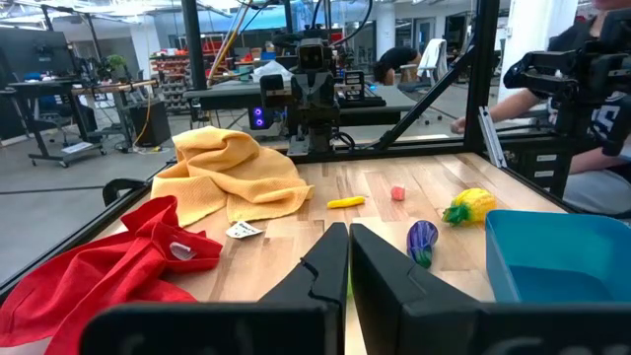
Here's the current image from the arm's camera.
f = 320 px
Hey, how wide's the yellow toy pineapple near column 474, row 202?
47 mm
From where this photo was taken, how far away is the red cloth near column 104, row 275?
350 mm
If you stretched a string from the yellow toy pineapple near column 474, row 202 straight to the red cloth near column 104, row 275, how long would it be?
477 mm
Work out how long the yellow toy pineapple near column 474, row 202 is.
66 mm
